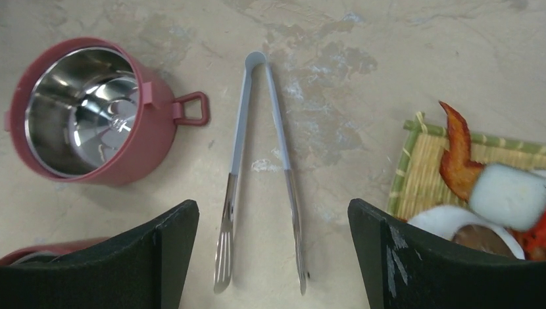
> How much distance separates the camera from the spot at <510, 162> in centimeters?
25.0
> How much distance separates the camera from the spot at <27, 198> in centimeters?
34.4
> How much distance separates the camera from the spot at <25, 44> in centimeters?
38.3
